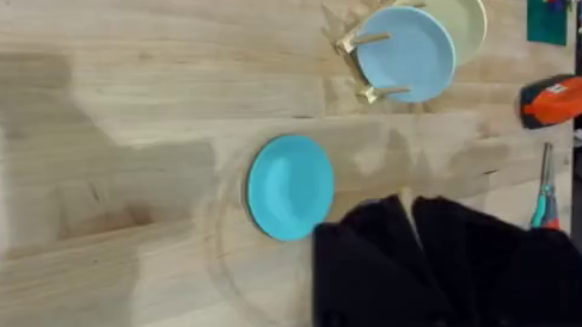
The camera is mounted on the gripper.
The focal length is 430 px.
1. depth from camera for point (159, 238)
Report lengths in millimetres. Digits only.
398
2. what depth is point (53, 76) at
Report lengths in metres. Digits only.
0.345
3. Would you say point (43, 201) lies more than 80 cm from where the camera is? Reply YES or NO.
NO
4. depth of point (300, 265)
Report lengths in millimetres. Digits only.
496
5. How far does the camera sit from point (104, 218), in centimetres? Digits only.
37.0
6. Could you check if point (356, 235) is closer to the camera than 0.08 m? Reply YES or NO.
NO
